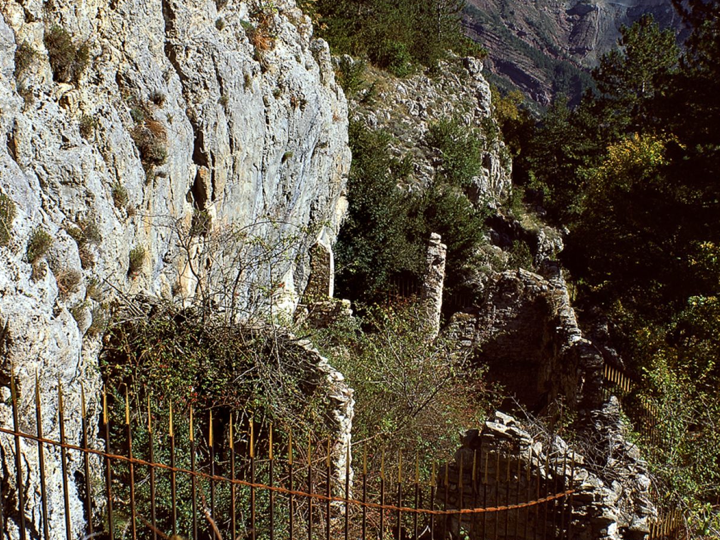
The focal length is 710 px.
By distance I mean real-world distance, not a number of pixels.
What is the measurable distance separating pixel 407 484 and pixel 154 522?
4542 mm

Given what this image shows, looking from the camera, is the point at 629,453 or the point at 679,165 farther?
the point at 679,165

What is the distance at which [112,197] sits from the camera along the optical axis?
807 cm

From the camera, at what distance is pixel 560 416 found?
11.5 m

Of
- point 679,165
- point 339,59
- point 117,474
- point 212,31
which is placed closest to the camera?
point 117,474

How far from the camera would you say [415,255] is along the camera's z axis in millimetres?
19857

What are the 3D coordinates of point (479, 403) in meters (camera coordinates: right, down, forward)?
(2.52, 2.80, 14.74)

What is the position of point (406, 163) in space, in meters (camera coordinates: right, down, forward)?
(1.52, -3.42, 22.52)

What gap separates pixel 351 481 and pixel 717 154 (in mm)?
12907

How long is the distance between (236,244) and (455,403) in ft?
16.8

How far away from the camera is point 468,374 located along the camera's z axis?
13.8 meters

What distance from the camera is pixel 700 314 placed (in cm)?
1093

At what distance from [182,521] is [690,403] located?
23.7ft

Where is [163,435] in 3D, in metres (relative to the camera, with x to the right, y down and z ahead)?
(-1.84, 1.55, 6.77)

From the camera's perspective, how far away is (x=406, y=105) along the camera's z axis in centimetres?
2529

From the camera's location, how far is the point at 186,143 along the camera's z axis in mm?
9681

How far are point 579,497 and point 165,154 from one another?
6277mm

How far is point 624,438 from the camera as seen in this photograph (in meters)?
8.32

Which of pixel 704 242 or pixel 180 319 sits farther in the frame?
pixel 704 242

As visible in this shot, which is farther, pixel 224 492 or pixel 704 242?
pixel 704 242

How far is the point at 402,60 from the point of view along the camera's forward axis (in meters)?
26.0

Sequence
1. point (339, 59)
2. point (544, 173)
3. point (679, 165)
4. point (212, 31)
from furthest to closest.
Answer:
point (544, 173), point (339, 59), point (679, 165), point (212, 31)

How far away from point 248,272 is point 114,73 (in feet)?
12.6
